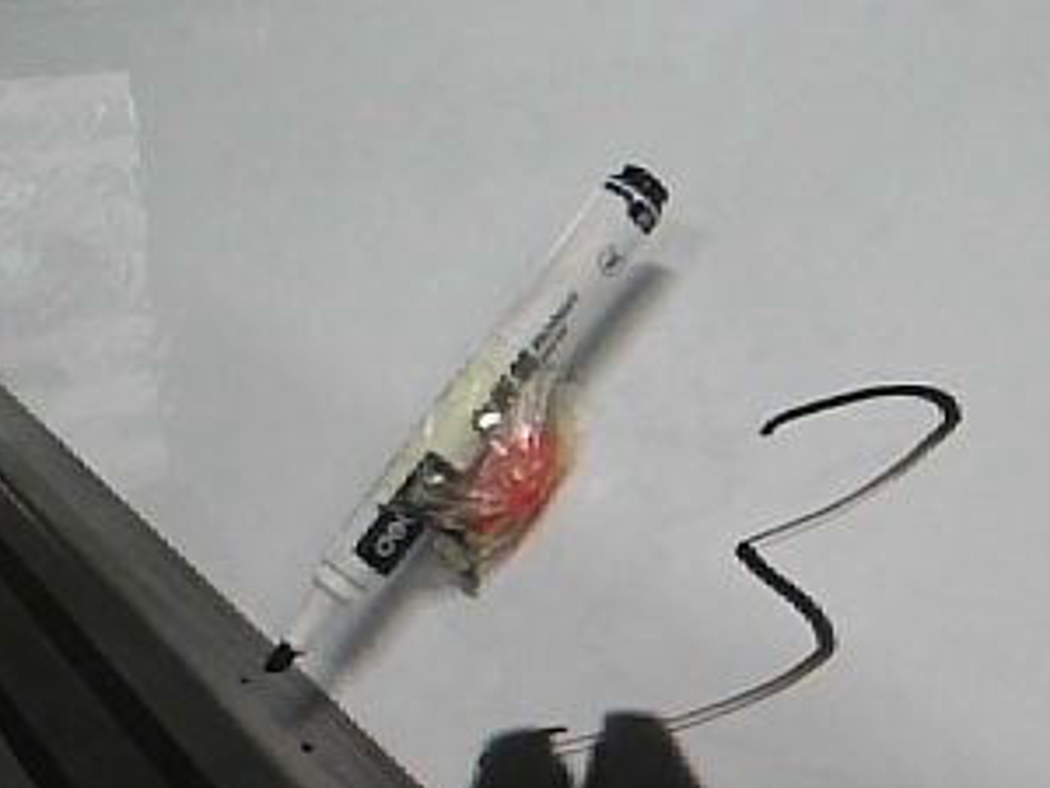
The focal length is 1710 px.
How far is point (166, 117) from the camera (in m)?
0.602
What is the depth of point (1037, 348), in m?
0.327
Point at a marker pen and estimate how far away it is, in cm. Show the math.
Pixel: (589, 260)
Edge pixels: (277, 671), (655, 179)
Apparent size = √((655 − 277)² + (671 − 179)²) = 620 px
Physical size ≈ 13.5 cm
Distance = focal length × physical size ÷ apparent size = 1710 × 13.5 ÷ 620 = 37.2 cm
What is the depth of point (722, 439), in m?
0.359
